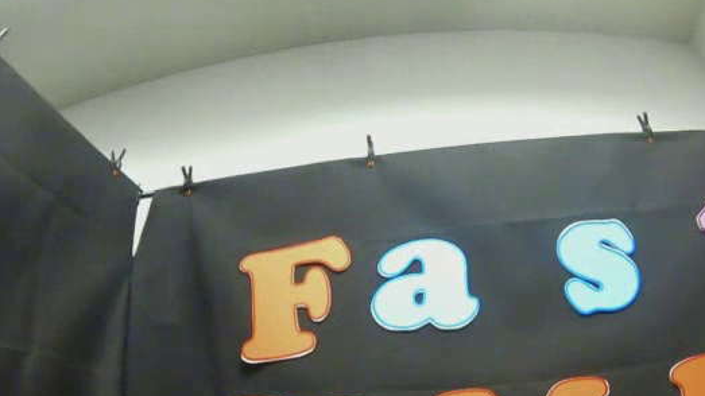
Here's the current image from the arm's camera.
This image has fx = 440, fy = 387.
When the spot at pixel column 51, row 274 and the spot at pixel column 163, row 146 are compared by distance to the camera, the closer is the spot at pixel column 51, row 274.
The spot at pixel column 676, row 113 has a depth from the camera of 154 cm.
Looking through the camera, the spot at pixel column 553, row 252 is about 74 cm away.
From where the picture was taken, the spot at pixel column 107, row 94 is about 244 cm away.
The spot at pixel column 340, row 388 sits 67 cm from the camera.
